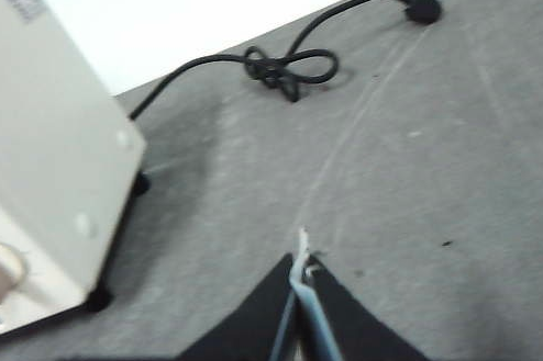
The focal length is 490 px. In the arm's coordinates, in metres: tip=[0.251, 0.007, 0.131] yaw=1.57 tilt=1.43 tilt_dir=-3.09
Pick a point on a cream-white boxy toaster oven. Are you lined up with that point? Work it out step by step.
Cream-white boxy toaster oven: at (44, 151)
Going straight down, the gripper lands: below the image
Offset right in the image ~ -0.179 m
Offset up in the image ~ 0.185 m
Image right, in the arm's axes = (cos(yaw), sin(yaw)) = (cos(1.57), sin(1.57)) = (0.001, 1.000)
Image up, in the arm's axes = (-sin(yaw), cos(yaw)) = (-1.000, 0.001)
Move = offset right * image right + offset up * image up = -0.179 * (0.001, 1.000) + 0.185 * (-1.000, 0.001) = (-0.185, -0.179) m
New position = tip + move = (0.251, 0.007) + (-0.185, -0.179) = (0.066, -0.172) m
Distance to move = sqrt((-0.185)**2 + (-0.179)**2) = 0.257 m
Lined up (within 0.02 m)? 0.257 >= 0.02, so no
